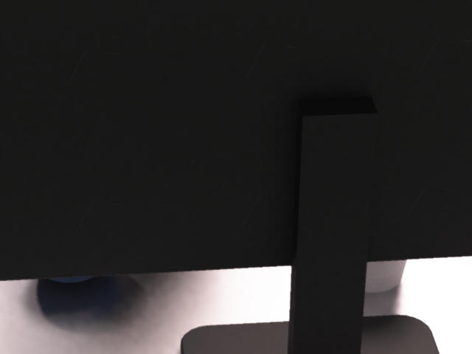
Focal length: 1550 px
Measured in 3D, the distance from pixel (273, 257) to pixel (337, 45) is 0.19 m.
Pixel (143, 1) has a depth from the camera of 1.08 m.
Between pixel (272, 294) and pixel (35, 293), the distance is 0.21 m.
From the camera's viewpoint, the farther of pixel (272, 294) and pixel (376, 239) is pixel (272, 294).
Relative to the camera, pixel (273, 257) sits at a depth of 1.21 m.
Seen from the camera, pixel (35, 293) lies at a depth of 1.40 m.
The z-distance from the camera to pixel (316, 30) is 1.11 m.
